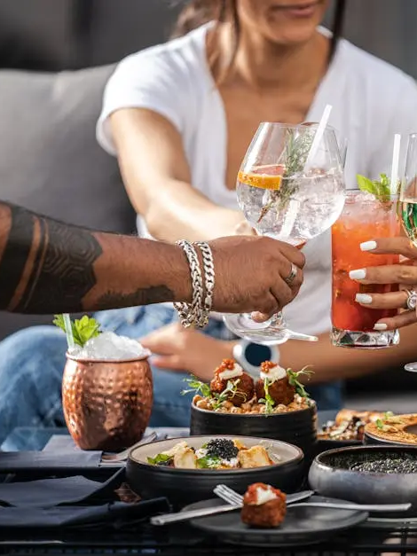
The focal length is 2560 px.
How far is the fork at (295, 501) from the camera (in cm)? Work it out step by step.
Edge pixels: (213, 493), (411, 506)
True span ≈ 16.9 cm
Apparent span = √((411 − 213)² + (506 − 493)²) = 198 px
Distance from the camera = focal length × true span ÷ apparent span = 2560 × 16.9 ÷ 198 = 218.5 cm
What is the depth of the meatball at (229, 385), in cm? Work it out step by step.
Edge pixels: (214, 370), (251, 399)
True span ≈ 4.4 cm
Apparent span = √((251 − 214)² + (399 − 370)²) = 47 px
Distance from the camera = focal length × true span ÷ apparent span = 2560 × 4.4 ÷ 47 = 239.7 cm
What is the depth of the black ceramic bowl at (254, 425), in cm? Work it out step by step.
Edge pixels: (190, 433), (317, 432)
True span ≈ 11.8 cm
Apparent span = √((317 − 190)² + (433 − 432)²) = 127 px
Distance from the camera = focal length × true span ÷ apparent span = 2560 × 11.8 ÷ 127 = 237.9 cm
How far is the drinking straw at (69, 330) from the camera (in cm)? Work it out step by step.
Edge pixels: (65, 313), (72, 351)
True span ≈ 3.8 cm
Apparent span = √((72 − 65)² + (351 − 313)²) = 39 px
Distance from the camera = focal length × true span ÷ apparent span = 2560 × 3.8 ÷ 39 = 249.4 cm
